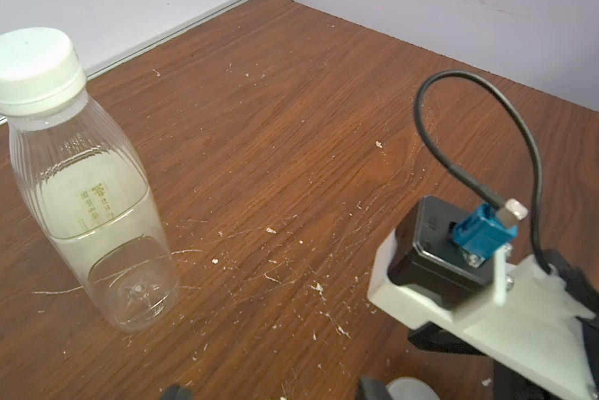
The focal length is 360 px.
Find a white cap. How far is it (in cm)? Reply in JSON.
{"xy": [28, 70], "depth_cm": 14.3}
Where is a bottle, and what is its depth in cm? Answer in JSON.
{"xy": [78, 172], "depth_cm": 17.8}
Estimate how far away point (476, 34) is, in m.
0.525
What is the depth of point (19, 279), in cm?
30.9
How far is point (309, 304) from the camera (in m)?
0.291
